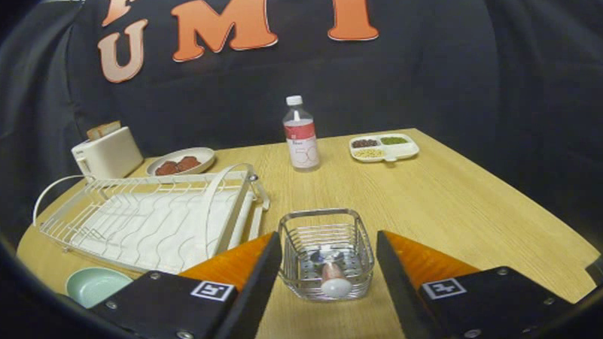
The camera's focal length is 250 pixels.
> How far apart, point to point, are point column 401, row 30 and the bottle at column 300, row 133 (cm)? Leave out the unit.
50.9
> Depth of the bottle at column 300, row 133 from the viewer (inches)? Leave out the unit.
18.8
